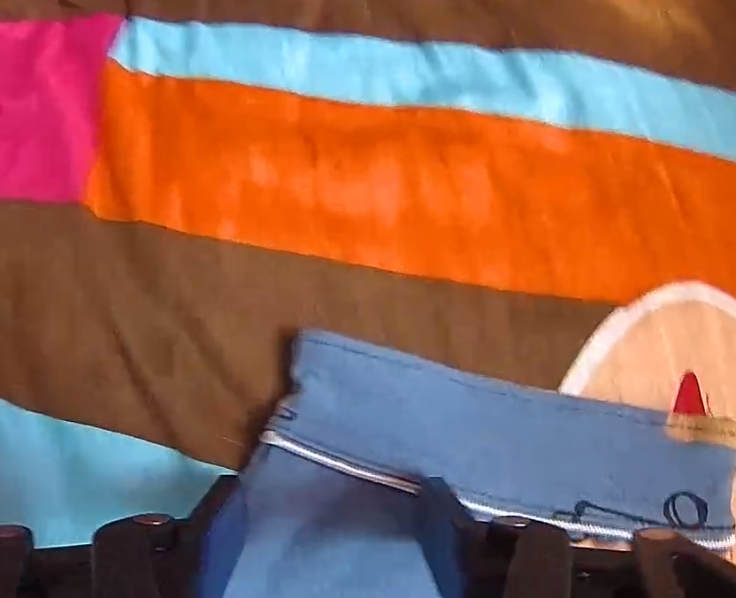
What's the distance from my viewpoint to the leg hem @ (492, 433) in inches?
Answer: Approximately 6.7 inches
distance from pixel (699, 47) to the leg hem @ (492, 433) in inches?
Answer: Approximately 6.5 inches
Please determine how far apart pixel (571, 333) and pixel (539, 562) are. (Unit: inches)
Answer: Approximately 4.4 inches
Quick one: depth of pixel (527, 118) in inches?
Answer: Approximately 8.0 inches
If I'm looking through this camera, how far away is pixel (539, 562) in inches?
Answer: Approximately 3.2 inches
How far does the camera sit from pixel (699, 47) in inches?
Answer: Approximately 8.4 inches
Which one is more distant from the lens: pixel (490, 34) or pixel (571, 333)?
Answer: Pixel (490, 34)
